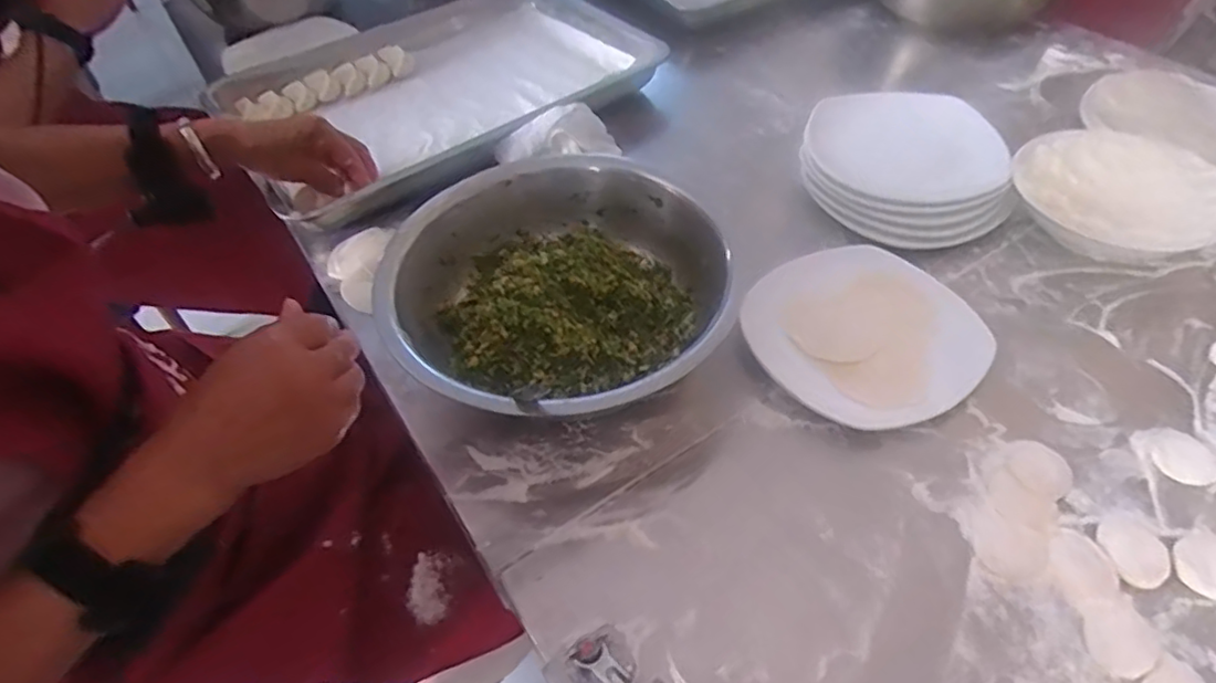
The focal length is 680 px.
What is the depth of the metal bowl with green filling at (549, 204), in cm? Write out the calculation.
Endpoints: (372, 287), (732, 287)
Real size ≈ 29.9 cm
Apparent size = 732 − 372 = 360 px
Depth = focal length × real size / apparent size = 680 × 29.9 / 360 = 56.5 cm
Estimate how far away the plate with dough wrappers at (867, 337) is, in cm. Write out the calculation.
Endpoints: (744, 337), (994, 337)
Real size ≈ 20.5 cm
Apparent size = 994 − 744 = 250 px
Depth = focal length × real size / apparent size = 680 × 20.5 / 250 = 55.8 cm
